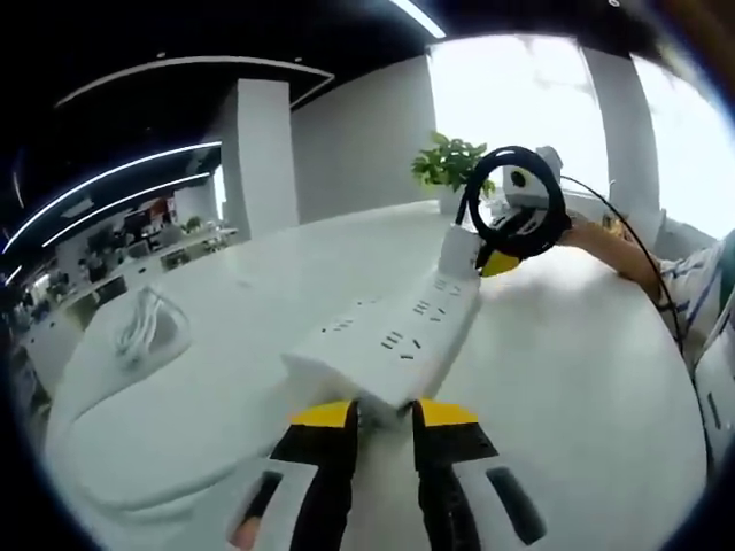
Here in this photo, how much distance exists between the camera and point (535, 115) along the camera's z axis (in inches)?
53.71

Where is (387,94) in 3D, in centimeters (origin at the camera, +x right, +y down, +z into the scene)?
(11.6, -217.6, 212.3)

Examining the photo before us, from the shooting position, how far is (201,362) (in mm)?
166

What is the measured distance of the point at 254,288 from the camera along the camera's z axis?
322 mm

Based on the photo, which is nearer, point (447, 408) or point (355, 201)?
point (447, 408)

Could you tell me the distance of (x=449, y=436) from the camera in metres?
0.071

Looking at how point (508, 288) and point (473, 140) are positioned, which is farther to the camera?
point (473, 140)

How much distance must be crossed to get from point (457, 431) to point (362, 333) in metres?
0.081

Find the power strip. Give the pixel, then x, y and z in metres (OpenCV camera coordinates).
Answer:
(391, 339), at (0.008, 0.031, 0.139)

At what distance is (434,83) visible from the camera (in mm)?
1788

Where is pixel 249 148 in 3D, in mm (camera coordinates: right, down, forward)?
(-1532, -1650, 2272)

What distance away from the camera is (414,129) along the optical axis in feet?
7.070

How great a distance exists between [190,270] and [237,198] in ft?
8.616

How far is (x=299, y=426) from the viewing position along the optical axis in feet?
0.258

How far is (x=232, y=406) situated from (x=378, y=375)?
103 millimetres

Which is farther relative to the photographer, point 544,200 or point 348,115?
point 348,115

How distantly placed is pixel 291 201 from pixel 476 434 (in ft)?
11.003

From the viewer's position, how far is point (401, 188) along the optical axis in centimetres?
252.2
